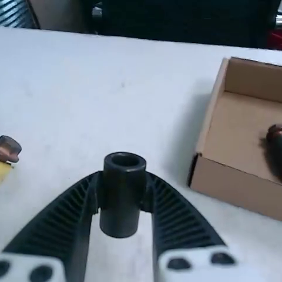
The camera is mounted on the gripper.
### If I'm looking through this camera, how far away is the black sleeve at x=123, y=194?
0.120 meters

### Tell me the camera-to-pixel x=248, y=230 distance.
0.199 meters

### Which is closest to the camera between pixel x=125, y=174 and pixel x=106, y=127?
pixel x=125, y=174

